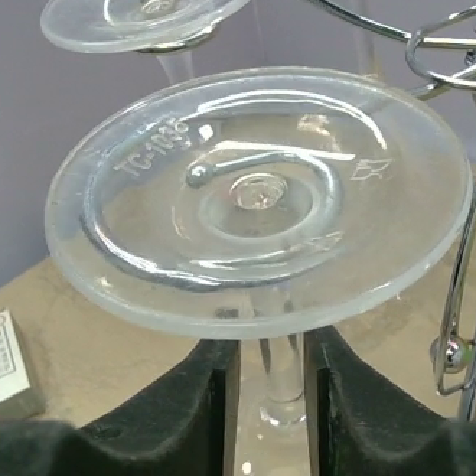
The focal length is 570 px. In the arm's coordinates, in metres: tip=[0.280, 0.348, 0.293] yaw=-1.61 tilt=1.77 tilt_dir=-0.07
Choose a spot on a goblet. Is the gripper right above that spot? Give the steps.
Goblet: pixel (204, 188)
Spot straight below the gripper: (272, 324)
Gap right in the image ≈ -0.002 m
Gap up in the image ≈ -0.017 m (as if seen from straight overhead; perspective puts the point's pixel above the landing spot)
Image right, in the arm's axes = (cos(yaw), sin(yaw)) = (cos(-1.61), sin(-1.61)) = (-0.039, -0.999)
Image up, in the arm's axes = (-sin(yaw), cos(yaw)) = (0.999, -0.039)
Move = gap right × image right + gap up × image up = -0.002 × (-0.039, -0.999) + (-0.017) × (0.999, -0.039) = (-0.017, 0.003) m
Target = tip + move = (0.280, 0.348) + (-0.017, 0.003) = (0.263, 0.351) m
Length of the move = √((-0.017)² + 0.003²) = 0.017 m
Lined up (within 0.02 m)? 0.017 < 0.02, so yes
